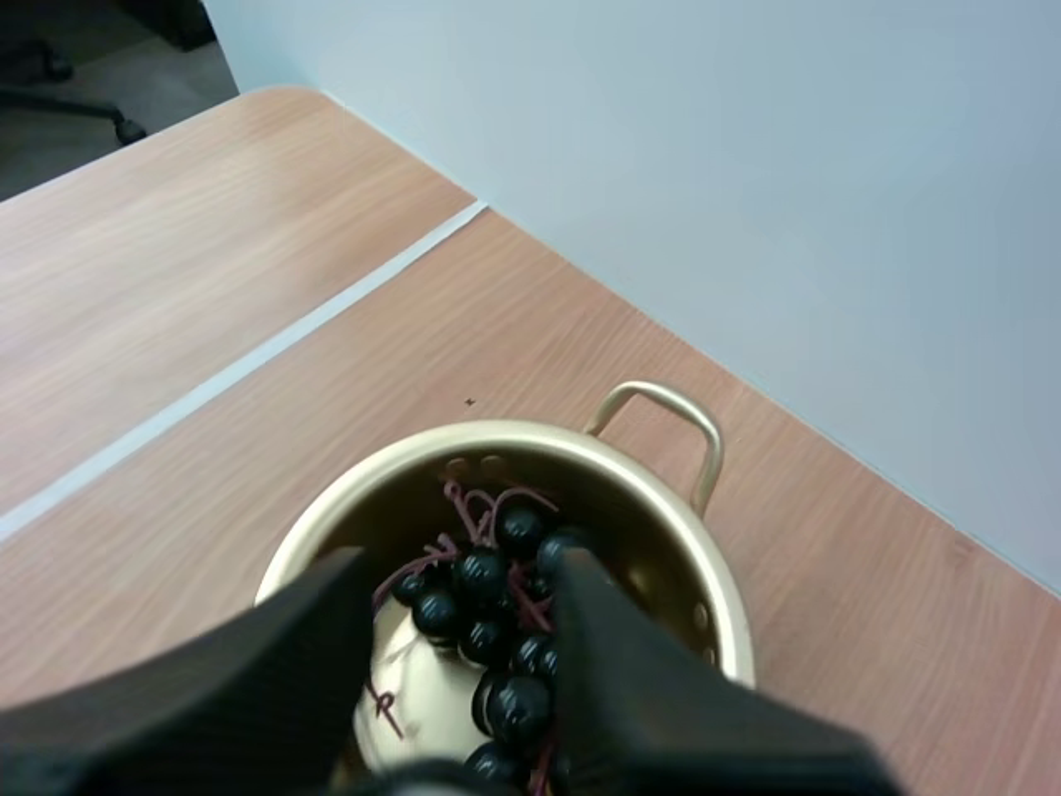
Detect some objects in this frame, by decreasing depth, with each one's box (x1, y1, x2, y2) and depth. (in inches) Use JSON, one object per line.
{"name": "black office chair", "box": [0, 40, 148, 146], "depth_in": 66.5}
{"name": "gold metal pot", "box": [255, 381, 754, 687], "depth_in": 9.7}

